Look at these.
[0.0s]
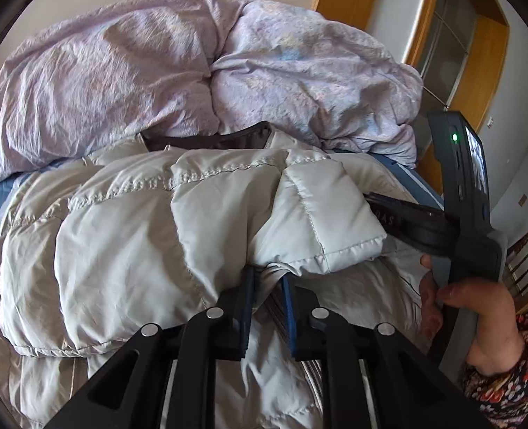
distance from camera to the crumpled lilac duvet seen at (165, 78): 26 cm.
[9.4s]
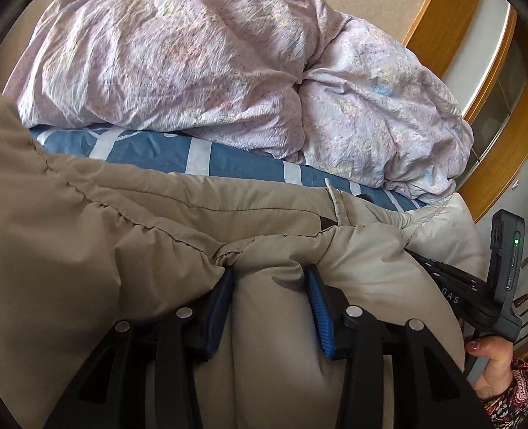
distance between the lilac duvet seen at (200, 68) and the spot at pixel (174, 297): 24 cm.
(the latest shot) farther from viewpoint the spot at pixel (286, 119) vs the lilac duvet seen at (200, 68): The spot at pixel (286, 119).
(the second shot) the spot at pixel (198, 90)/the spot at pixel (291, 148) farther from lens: The spot at pixel (291, 148).
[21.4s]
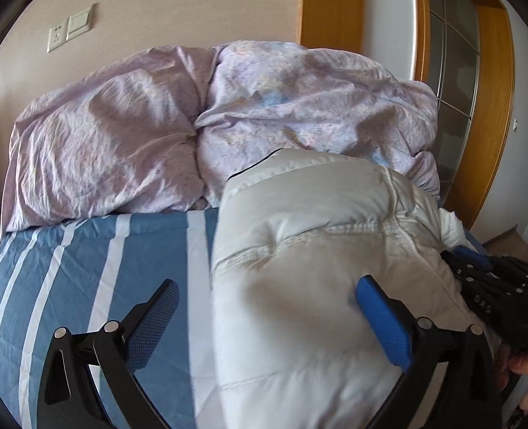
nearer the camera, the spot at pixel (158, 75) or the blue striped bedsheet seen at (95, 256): The blue striped bedsheet seen at (95, 256).
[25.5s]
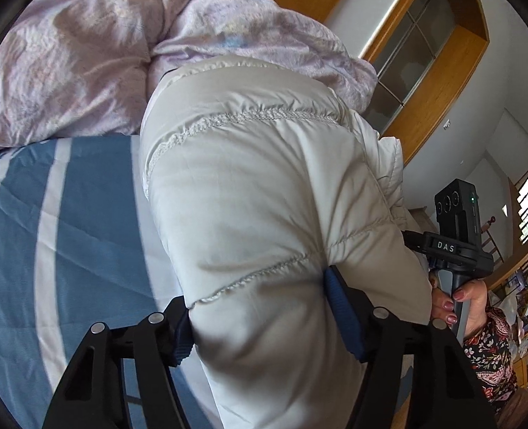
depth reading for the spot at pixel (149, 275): 18 cm.
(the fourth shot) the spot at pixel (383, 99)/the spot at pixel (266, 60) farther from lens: The spot at pixel (383, 99).
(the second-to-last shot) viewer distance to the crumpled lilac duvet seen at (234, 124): 35 cm.
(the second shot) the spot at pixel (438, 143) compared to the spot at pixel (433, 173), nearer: The spot at pixel (438, 143).
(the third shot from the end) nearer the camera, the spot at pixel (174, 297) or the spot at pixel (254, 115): The spot at pixel (174, 297).
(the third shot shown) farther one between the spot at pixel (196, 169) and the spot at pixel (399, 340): The spot at pixel (196, 169).
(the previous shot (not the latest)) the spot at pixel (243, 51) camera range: 30 cm.
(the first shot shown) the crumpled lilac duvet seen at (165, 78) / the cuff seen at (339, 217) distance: 32 cm.
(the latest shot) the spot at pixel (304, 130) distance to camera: 14 cm.
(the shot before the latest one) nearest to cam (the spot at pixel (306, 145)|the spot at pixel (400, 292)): The spot at pixel (400, 292).
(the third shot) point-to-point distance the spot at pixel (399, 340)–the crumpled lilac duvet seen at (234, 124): 37 cm.
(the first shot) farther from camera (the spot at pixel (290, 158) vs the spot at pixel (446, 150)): The spot at pixel (290, 158).
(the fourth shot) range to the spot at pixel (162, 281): 18 cm.
